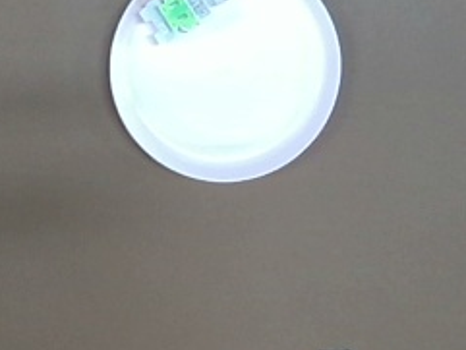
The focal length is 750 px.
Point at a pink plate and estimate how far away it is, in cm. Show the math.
Location: (260, 122)
Edge pixels: (109, 67), (343, 67)
Size in the image = 343 - 109 = 234 px
Actual size ~ 18.8 cm
Depth = focal length * actual size / size in the image = 750 * 18.8 / 234 = 60.3 cm
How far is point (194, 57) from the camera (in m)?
0.611
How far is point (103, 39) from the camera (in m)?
0.613
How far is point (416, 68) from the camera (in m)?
0.613
